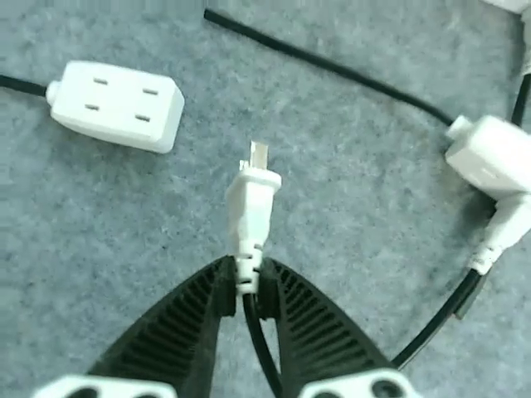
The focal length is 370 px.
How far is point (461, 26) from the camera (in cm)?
19.7
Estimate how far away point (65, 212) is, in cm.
16.3
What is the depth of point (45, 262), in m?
0.159
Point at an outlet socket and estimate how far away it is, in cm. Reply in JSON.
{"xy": [115, 103], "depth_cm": 15.3}
